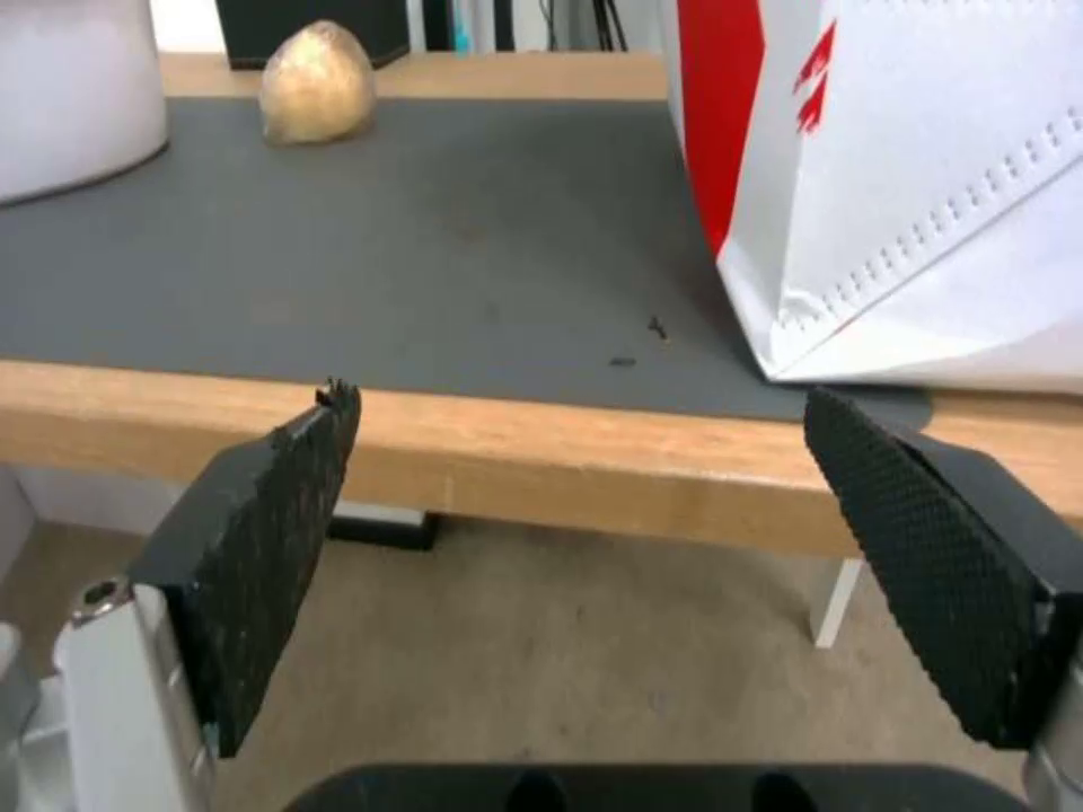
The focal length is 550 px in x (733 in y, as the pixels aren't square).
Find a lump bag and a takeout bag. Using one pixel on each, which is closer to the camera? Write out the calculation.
Lump bag: pixel (317, 84), depth ≈ 41.8 cm
Takeout bag: pixel (903, 192), depth ≈ 18.2 cm
Depths: 18.2 < 41.8
Answer: takeout bag
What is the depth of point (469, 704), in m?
0.97
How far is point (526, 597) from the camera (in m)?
1.11
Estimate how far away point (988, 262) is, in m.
0.18
